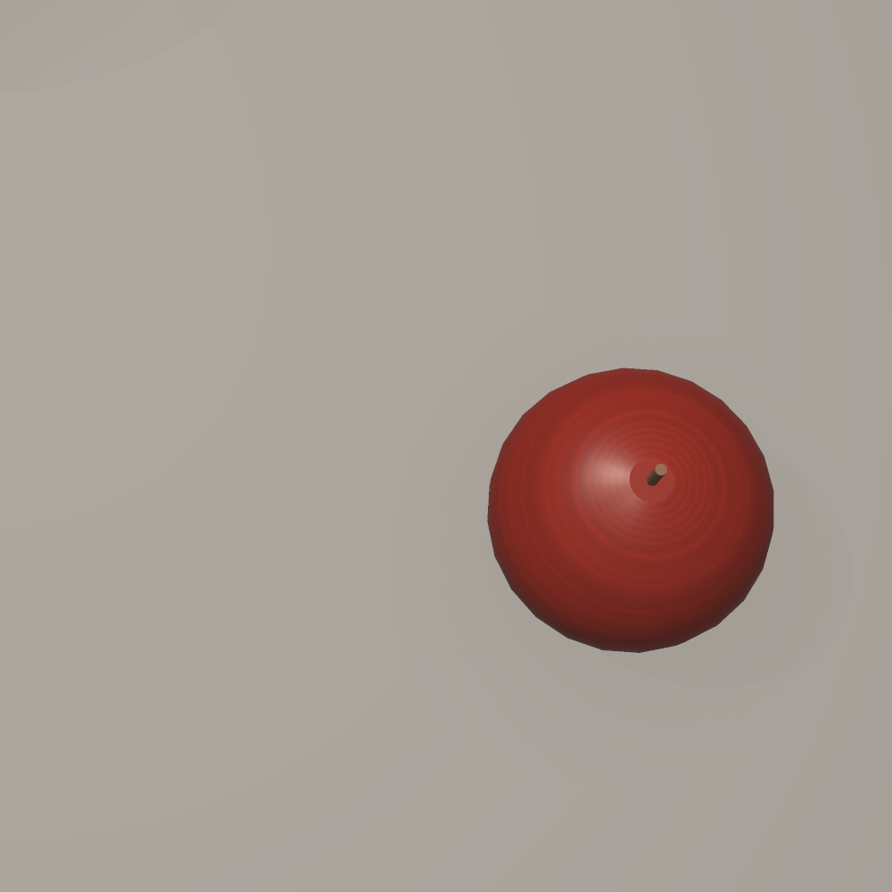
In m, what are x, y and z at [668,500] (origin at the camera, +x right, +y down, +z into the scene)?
(0.049, 0.012, 0.248)

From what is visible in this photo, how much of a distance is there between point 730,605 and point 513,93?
0.17 metres

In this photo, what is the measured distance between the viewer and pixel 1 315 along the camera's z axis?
325 mm

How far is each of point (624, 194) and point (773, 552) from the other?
11.3cm

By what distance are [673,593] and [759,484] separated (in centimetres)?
3.3

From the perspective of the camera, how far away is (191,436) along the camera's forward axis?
0.32 meters

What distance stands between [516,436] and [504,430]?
0.05 meters

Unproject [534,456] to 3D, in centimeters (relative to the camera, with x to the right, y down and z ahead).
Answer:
(2.0, 0.2, 26.0)

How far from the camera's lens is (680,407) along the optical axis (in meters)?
0.26

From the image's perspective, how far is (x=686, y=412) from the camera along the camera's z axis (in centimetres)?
25.7

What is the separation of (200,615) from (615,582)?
0.12m

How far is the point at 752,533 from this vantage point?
10.07 inches

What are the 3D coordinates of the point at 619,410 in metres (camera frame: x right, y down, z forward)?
(0.039, -0.008, 0.256)

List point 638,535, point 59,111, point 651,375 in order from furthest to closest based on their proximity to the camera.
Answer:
point 59,111
point 651,375
point 638,535

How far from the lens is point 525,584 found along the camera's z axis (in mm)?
265

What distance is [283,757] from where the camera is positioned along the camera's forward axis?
0.29 meters

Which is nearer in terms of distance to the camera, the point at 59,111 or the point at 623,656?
the point at 623,656

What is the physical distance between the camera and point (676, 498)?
0.25 meters

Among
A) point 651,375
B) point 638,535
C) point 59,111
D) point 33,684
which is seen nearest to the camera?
point 638,535

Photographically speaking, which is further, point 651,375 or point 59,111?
point 59,111

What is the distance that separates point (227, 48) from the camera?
1.141 feet

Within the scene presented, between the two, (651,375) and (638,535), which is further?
(651,375)

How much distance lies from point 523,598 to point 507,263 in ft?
0.35
